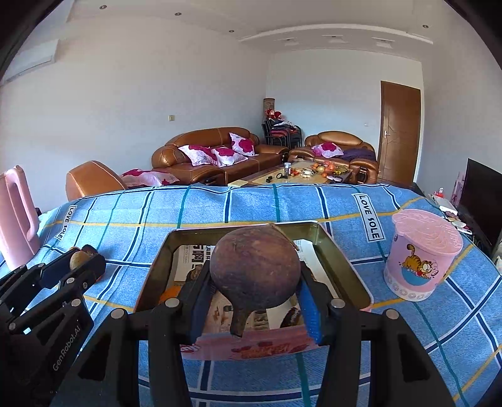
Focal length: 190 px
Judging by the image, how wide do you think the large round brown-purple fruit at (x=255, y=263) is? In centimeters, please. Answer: 4.3cm wide.
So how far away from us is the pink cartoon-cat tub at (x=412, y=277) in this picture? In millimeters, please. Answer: The camera is 150mm from the pink cartoon-cat tub at (x=412, y=277).
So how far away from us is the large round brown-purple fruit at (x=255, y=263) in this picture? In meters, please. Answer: That's 0.086m.
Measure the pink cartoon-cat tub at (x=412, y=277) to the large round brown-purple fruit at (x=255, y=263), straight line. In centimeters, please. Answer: About 19.1cm.
